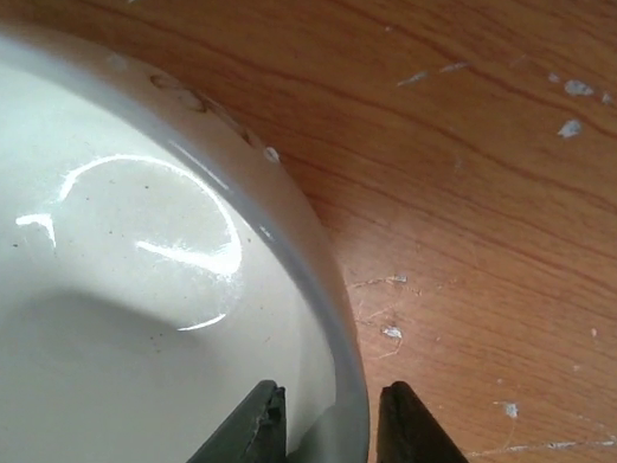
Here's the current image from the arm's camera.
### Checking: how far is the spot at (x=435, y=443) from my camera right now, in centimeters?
6.5

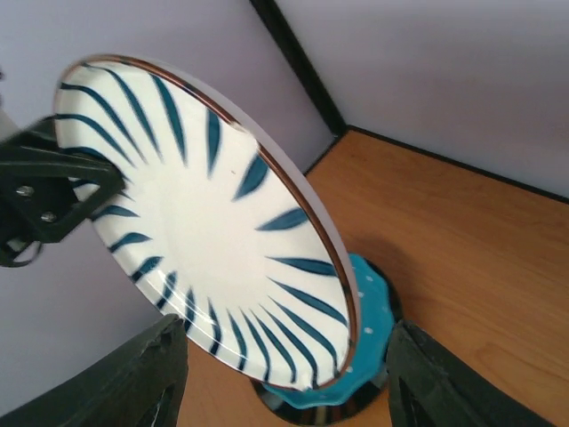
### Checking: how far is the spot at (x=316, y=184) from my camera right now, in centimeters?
66.5

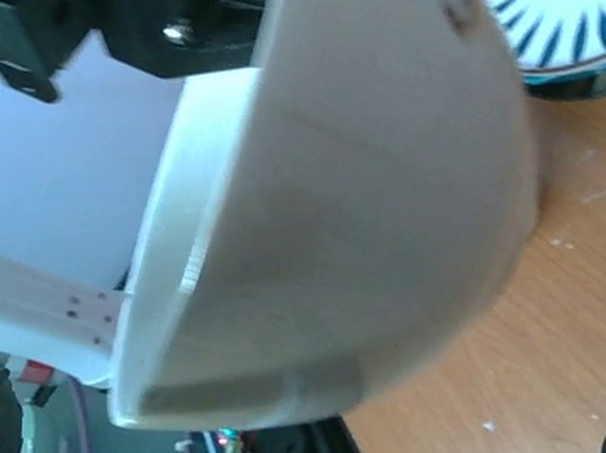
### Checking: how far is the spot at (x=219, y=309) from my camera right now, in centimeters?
9.1

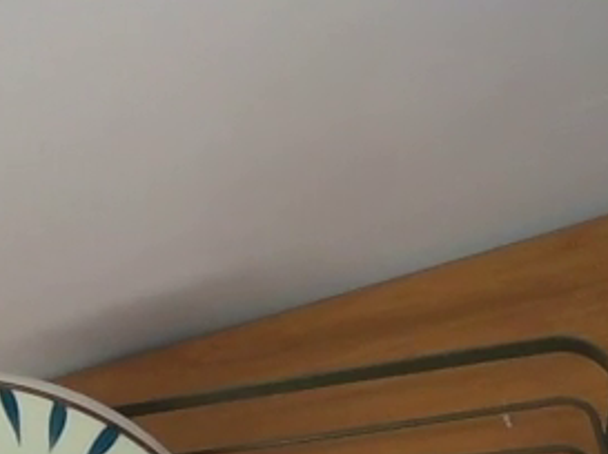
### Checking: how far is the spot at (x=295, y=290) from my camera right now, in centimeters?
61.3

